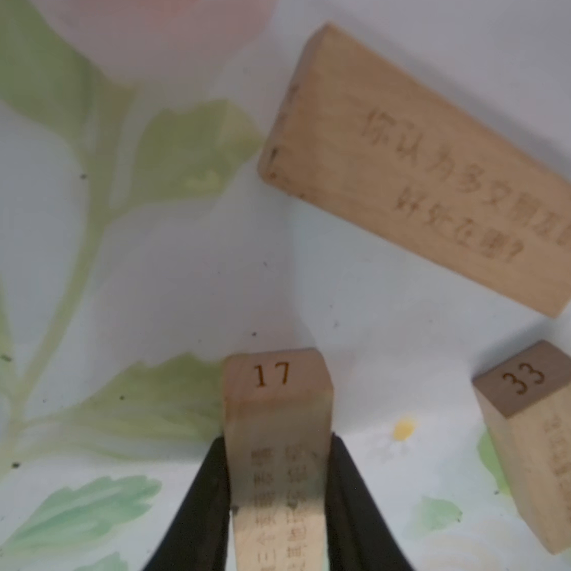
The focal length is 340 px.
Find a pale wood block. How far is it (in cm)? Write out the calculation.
Location: (276, 385)
Opposite edges: (228, 464), (327, 464)
Apparent size = 327 − 228 = 99 px
Actual size ≈ 2.4 cm
Distance from the camera = focal length × actual size ÷ apparent size = 340 × 2.4 ÷ 99 = 8.2 cm
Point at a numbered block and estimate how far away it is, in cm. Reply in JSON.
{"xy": [534, 394], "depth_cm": 9.2}
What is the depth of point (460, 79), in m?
0.072
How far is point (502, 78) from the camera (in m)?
0.073
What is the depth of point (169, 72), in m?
0.063
